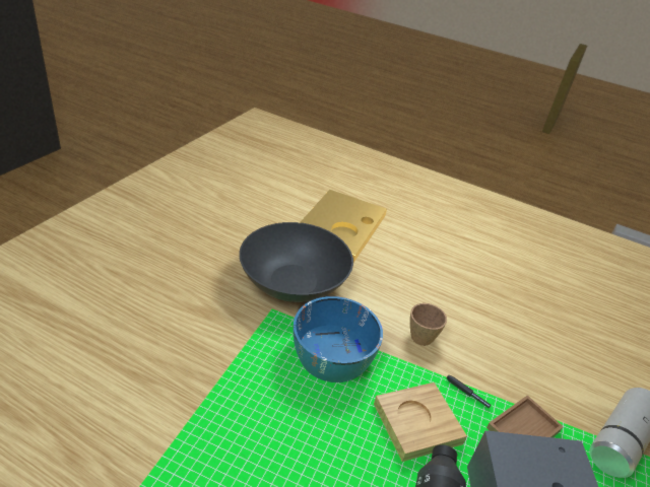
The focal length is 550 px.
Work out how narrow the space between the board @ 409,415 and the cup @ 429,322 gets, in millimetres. ~78 mm.
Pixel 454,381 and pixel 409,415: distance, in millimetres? ~99 mm.
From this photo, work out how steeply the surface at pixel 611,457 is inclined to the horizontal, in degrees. ~90 deg.
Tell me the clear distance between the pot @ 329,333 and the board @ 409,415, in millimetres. ~39 mm.
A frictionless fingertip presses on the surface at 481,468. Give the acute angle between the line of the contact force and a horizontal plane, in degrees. ~0 deg.
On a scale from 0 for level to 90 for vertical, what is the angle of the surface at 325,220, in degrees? ~0 deg.
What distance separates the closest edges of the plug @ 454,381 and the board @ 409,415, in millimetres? ~31 mm.
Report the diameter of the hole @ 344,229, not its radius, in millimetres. ~51 mm.
